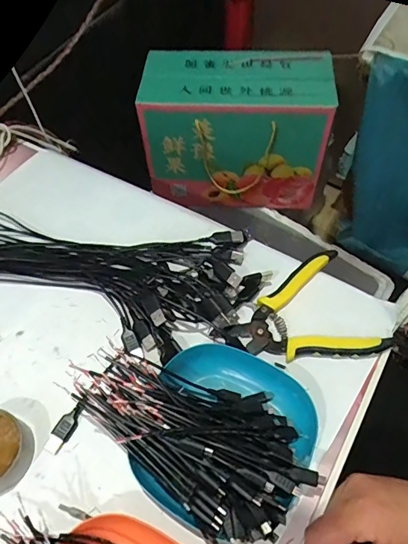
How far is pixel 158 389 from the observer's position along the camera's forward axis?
0.353 metres

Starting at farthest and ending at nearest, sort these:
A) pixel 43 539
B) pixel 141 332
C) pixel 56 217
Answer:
pixel 56 217, pixel 141 332, pixel 43 539

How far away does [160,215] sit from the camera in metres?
0.519

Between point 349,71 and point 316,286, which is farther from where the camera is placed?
point 349,71

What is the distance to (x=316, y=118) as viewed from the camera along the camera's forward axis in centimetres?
66.9

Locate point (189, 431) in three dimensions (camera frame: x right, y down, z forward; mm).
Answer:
(-12, 126, 339)

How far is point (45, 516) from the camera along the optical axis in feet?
1.142

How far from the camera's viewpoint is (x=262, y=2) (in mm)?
876

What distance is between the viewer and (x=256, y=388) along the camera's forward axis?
1.264 feet

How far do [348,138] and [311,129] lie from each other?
240mm

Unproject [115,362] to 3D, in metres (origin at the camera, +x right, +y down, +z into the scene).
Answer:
(-0.077, 0.078, 0.371)

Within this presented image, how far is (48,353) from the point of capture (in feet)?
1.399

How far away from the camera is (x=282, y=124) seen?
2.232 ft

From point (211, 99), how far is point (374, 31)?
0.868 ft

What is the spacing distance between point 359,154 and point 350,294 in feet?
1.474

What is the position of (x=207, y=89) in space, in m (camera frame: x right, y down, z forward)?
(0.006, -0.302, 0.706)

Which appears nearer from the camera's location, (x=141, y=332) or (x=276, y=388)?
(x=276, y=388)

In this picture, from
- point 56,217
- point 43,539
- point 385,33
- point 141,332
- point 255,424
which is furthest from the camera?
point 385,33

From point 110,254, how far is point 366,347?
0.927 feet

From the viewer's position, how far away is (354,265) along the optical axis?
800 millimetres

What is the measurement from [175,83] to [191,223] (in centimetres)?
33.8

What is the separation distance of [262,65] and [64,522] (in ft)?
2.279

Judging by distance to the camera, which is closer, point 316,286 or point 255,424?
point 255,424
